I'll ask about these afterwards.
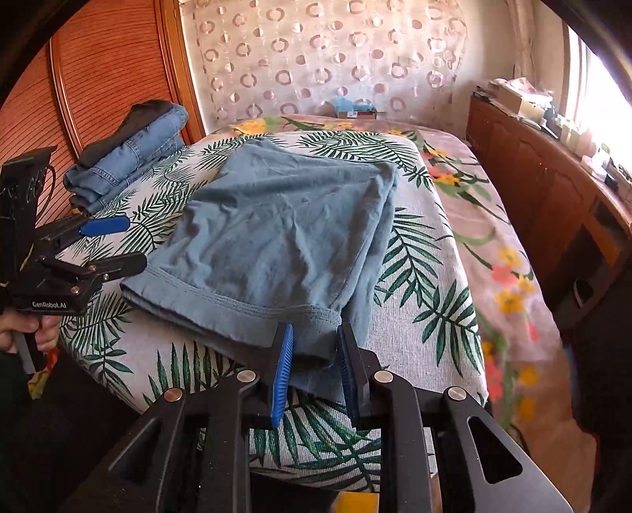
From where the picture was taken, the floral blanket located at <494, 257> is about 52.4 cm away.
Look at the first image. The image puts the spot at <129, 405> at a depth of 12.4 cm.
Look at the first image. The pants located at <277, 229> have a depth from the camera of 21.1 cm.
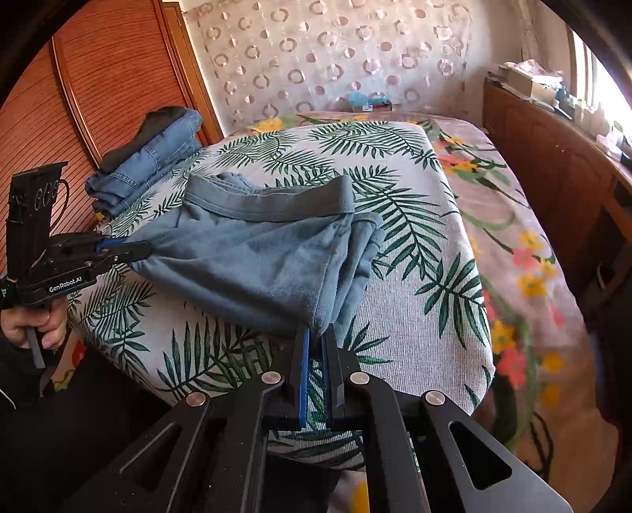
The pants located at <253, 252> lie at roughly 17.3 cm from the camera.
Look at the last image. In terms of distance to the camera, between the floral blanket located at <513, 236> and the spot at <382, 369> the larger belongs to the floral blanket located at <513, 236>.
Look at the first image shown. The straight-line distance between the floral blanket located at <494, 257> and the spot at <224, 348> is 66.6 cm.
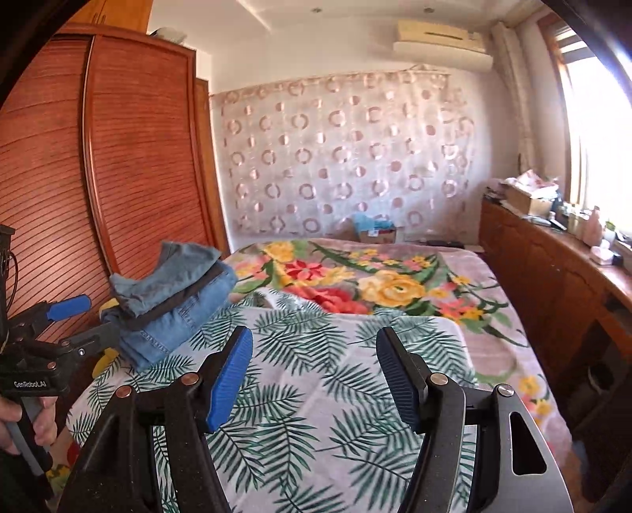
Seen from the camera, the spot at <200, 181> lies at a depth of 122.7 cm.
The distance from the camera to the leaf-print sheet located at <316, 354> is 39.1 cm.
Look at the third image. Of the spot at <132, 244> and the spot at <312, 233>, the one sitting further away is the spot at <312, 233>.
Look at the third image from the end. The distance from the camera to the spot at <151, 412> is 5.4 cm.
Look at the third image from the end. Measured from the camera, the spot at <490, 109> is 110.8 cm away.
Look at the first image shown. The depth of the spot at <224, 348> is 14.7 cm.
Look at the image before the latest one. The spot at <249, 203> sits 21.4 cm from the camera.
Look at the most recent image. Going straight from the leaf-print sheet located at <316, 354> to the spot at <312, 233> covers 198.1 cm.
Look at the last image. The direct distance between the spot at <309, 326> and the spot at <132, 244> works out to 86.6 cm.
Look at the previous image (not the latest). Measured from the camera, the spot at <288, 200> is 20.4 cm away.
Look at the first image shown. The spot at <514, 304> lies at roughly 42.7 cm from the camera.
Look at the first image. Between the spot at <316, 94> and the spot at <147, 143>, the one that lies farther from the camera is the spot at <316, 94>.
